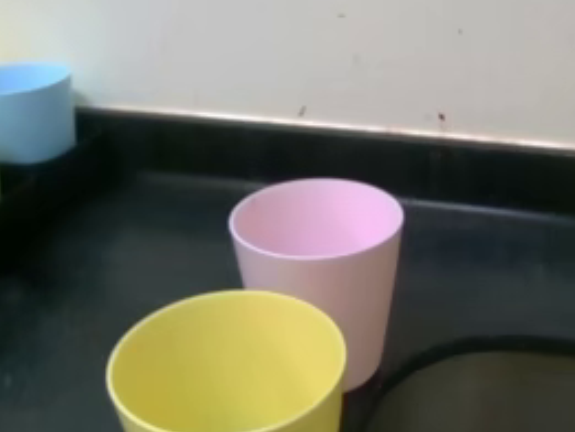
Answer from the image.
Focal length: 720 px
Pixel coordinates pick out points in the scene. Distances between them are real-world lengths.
[request] For the log: distance between the spot at 49,415 and the spot at 459,239? Round it.
[reply] About 26 cm.
[request] Depth of the spot at 172,49 from the viewer? Round it.
[reply] About 54 cm.
[request] What's farther from the viewpoint: the spot at 49,415 or the spot at 170,210?
[reply] The spot at 170,210 is farther.
[request] What's the depth to the spot at 426,241? Round it.
[reply] I'd say 45 cm.
[request] What's the distance from my viewpoint to the spot at 512,232? Round it.
[reply] That's 45 cm.
[request] Measure the straight-line distance from the spot at 543,104 to the spot at 426,241. Round it.
[reply] Close to 12 cm.
